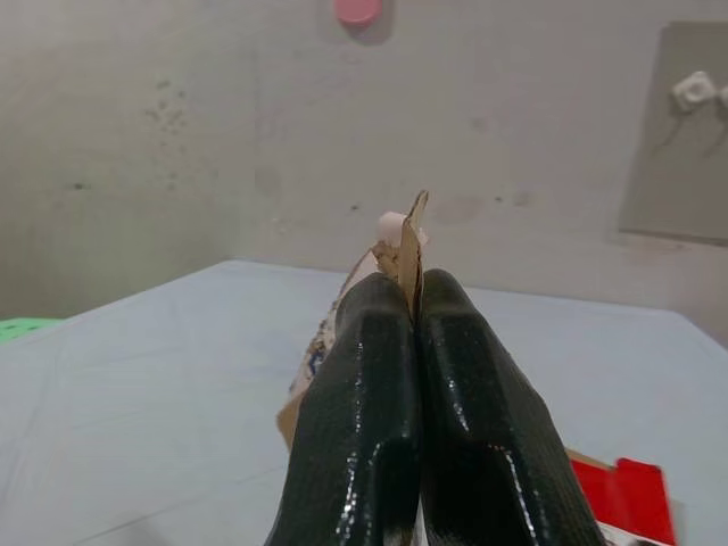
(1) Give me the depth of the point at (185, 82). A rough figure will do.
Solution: 855 mm
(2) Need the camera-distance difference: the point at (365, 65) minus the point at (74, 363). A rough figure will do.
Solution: 396 mm
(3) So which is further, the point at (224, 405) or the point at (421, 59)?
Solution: The point at (421, 59)
